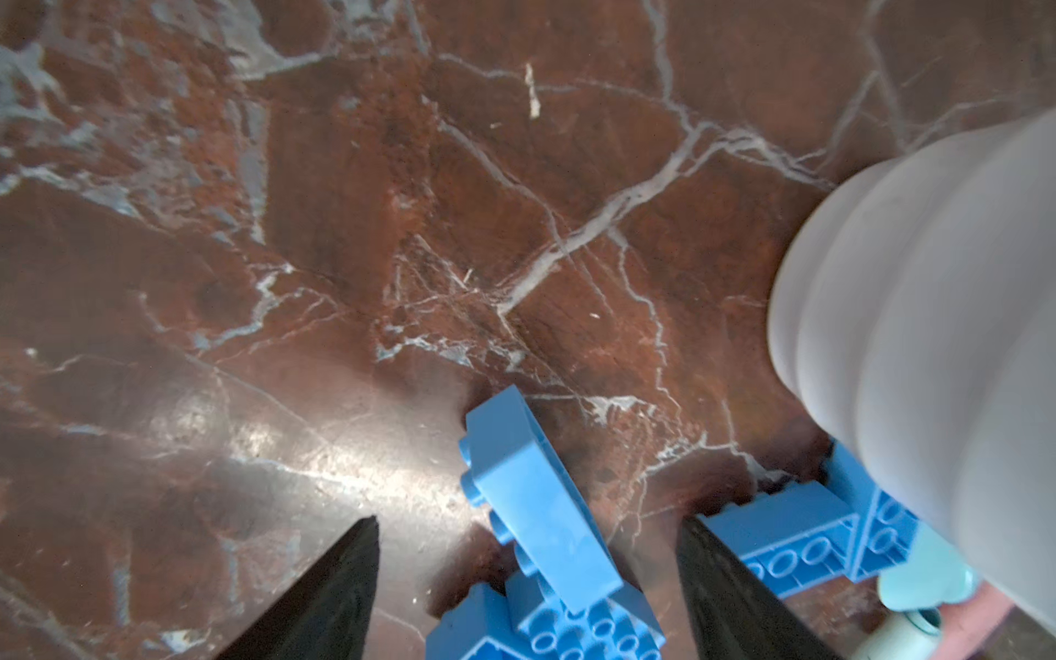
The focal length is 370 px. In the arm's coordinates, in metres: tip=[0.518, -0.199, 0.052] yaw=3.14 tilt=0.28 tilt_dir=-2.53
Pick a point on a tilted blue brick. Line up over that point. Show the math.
Tilted blue brick: at (531, 457)
Where the gripper would land: (515, 516)
Error right in the picture ≈ 0.004 m
Error up in the picture ≈ 0.018 m
Picture right, in the arm's axes = (cos(yaw), sin(yaw)) = (cos(3.14), sin(3.14)) = (-1.000, 0.002)
Picture up, in the arm's axes = (-sin(yaw), cos(yaw)) = (-0.002, -1.000)
Move = error right × picture right + error up × picture up = 0.004 × (-1.000, 0.002) + 0.018 × (-0.002, -1.000) = (-0.004, -0.018) m
Target = tip + move = (0.518, -0.199) + (-0.004, -0.018) = (0.514, -0.217) m
Distance to move = √((-0.004)² + (-0.018)²) = 0.018 m
Lined up before moving (within 0.02 m)? 0.018 < 0.02, so yes
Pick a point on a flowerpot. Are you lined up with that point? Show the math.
Flowerpot: at (914, 342)
Where the gripper would land: (515, 516)
Error right in the picture ≈ 0.086 m
Error up in the picture ≈ 0.049 m
Picture right, in the arm's axes = (cos(yaw), sin(yaw)) = (cos(3.14), sin(3.14)) = (-1.000, 0.002)
Picture up, in the arm's axes = (-sin(yaw), cos(yaw)) = (-0.002, -1.000)
Move = error right × picture right + error up × picture up = 0.086 × (-1.000, 0.002) + 0.049 × (-0.002, -1.000) = (-0.086, -0.049) m
Target = tip + move = (0.518, -0.199) + (-0.086, -0.049) = (0.432, -0.248) m
Distance to move = √((-0.086)² + (-0.049)²) = 0.099 m
Lined up (within 0.02 m)? 0.099 ≥ 0.02, so no
